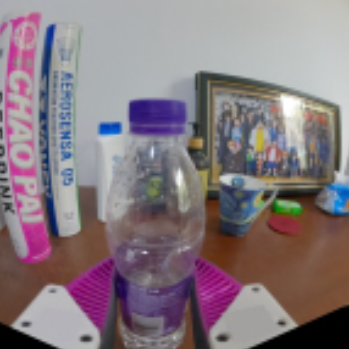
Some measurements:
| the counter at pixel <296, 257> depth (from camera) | 32.4 cm. |
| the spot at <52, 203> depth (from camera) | 33.1 cm. |
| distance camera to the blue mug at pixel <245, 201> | 36.4 cm. |
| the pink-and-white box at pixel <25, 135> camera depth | 22.8 cm. |
